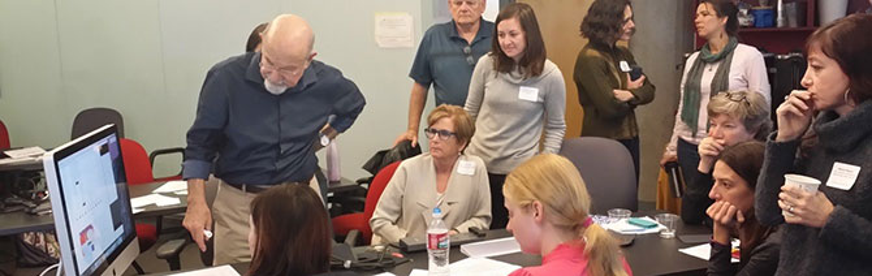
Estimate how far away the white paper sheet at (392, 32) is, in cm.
592.6
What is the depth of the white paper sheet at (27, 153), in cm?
482.0
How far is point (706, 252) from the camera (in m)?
2.709
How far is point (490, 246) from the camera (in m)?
2.750
